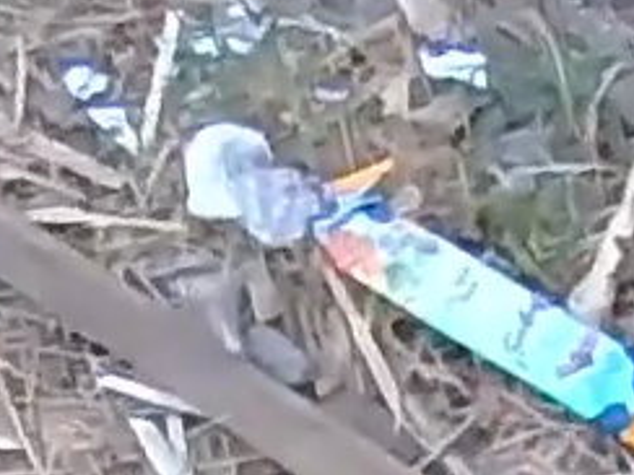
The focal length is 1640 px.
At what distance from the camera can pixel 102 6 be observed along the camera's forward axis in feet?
2.187

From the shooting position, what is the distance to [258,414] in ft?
1.834

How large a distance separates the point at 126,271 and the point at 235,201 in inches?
1.85

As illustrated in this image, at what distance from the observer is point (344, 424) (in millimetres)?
553

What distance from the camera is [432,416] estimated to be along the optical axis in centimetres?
56.7

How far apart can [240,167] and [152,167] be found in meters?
0.042

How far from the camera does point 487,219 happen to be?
609 mm

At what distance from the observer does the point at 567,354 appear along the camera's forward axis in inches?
22.57

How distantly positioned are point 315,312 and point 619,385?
0.353 feet

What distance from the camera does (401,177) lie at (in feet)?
2.029

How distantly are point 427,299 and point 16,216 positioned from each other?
0.152m

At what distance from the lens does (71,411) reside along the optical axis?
0.570 m

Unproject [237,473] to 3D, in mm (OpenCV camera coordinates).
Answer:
(-27, 80, 557)

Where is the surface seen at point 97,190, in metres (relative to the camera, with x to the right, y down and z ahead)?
(-0.083, -0.018, 0.617)

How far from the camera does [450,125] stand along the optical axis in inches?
25.30

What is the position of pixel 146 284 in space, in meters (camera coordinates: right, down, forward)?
(-0.061, 0.017, 0.590)

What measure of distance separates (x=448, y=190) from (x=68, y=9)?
173 millimetres
